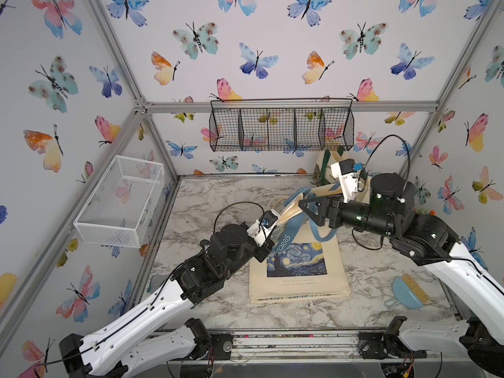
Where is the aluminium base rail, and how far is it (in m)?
(377, 346), 0.748 m
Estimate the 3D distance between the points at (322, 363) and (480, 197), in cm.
73.8
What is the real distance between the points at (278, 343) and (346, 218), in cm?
52.2
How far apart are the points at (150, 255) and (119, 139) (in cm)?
48.6
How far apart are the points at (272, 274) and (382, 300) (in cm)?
40.6
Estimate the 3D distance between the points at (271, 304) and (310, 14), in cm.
96.9
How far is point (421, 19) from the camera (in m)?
0.750
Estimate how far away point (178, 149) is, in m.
1.140
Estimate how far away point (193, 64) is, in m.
0.849
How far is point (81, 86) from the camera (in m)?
0.691
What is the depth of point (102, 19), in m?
0.721
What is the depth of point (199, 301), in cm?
49.1
